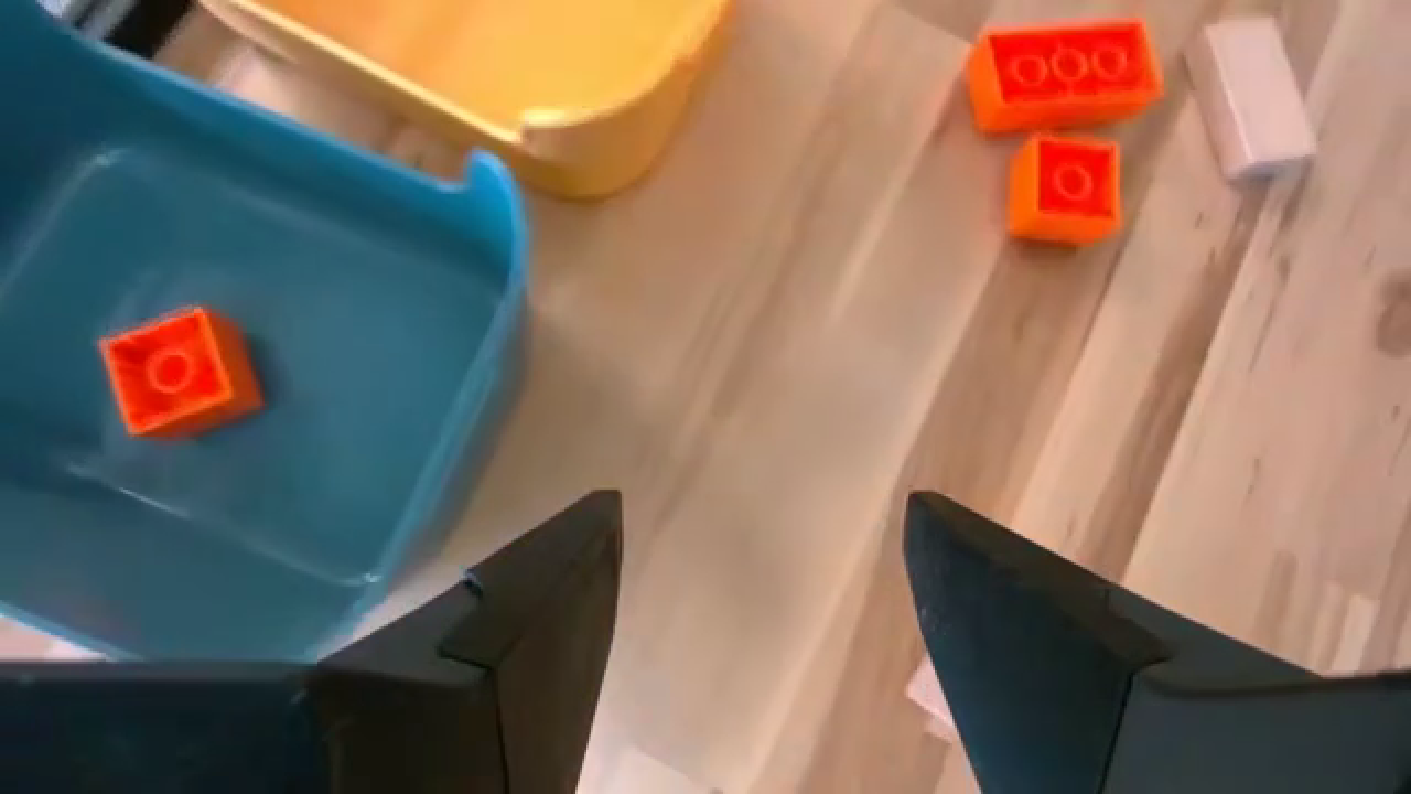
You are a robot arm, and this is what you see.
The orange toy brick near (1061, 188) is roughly 4 centimeters across.
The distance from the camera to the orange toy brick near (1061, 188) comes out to 26 centimeters.
